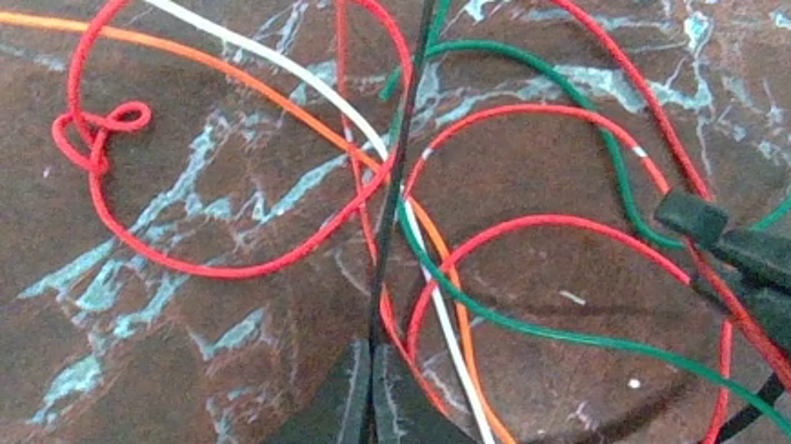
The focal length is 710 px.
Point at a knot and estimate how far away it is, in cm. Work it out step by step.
Position in the image: (135, 115)
Opposite edges: (99, 114), (108, 166)
Span in pixels = √((108 − 99)² + (166 − 114)²) = 53 px
True span ≈ 1.1 cm
Distance = focal length × true span / span in pixels = 710 × 1.1 / 53 = 14.7 cm
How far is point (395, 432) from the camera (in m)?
0.09
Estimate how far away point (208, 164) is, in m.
0.15
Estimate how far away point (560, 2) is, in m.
0.16
